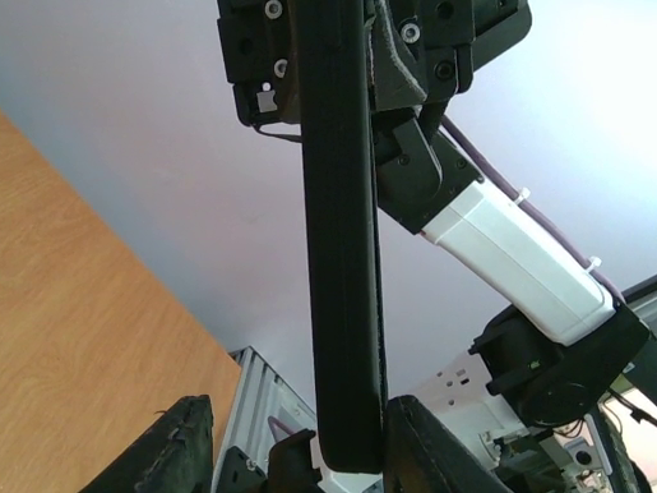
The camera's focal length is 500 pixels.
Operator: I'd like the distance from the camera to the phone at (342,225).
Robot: 3.7 in
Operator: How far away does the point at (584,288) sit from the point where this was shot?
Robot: 15.0 in
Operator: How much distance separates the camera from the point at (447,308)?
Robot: 31.4 in
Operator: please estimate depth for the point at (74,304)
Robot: 21.4 in
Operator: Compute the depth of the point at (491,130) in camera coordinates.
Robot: 26.7 in
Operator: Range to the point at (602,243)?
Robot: 29.6 in
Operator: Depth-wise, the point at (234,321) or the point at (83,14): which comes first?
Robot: the point at (83,14)
